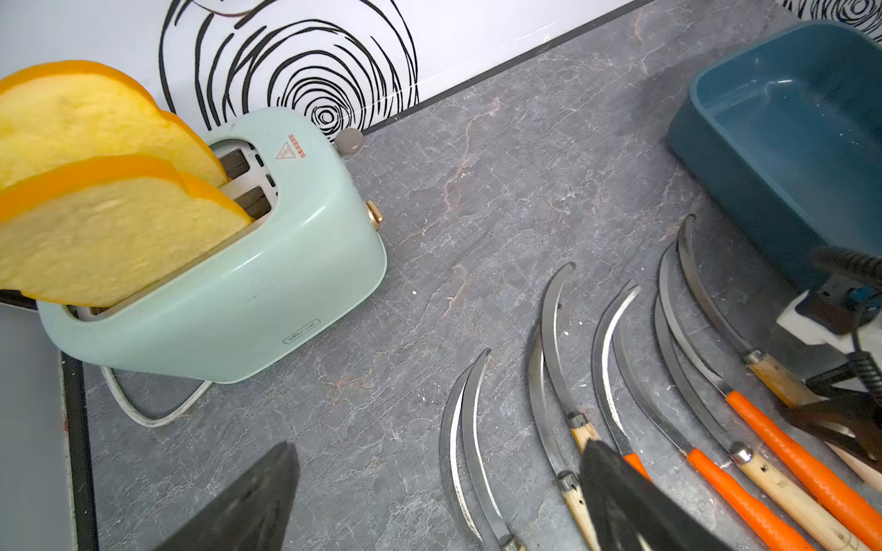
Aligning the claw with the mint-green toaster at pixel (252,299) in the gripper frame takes 139 millimeters to the left and 30 millimeters down.
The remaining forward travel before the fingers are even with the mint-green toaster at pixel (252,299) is 137 millimeters.
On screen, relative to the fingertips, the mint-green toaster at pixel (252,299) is higher.
